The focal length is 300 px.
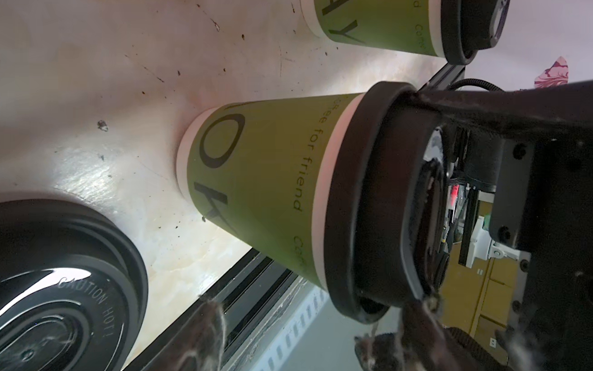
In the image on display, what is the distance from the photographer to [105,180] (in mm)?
143

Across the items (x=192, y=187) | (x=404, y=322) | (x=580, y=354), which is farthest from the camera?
(x=192, y=187)

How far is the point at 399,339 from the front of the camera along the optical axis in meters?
0.100

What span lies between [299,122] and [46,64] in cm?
9.8

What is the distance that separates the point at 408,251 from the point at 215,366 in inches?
2.54

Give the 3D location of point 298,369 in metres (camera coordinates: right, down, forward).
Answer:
(0.003, 0.173, 0.335)

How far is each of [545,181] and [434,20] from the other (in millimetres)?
92

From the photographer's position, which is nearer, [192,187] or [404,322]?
[404,322]

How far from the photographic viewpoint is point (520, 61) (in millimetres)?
565

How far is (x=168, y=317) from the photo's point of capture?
0.193 meters

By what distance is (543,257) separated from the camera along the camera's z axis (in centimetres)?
14.1

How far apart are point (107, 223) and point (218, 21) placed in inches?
4.32

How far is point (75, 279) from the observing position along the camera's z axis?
0.119 metres

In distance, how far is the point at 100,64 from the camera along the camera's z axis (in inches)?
5.01

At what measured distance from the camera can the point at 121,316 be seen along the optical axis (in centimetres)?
13.7

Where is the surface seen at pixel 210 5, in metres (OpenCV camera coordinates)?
(-0.046, -0.091, 0.156)

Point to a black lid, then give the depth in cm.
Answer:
(6, 310), 10.6 cm

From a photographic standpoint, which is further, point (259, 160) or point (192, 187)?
point (192, 187)
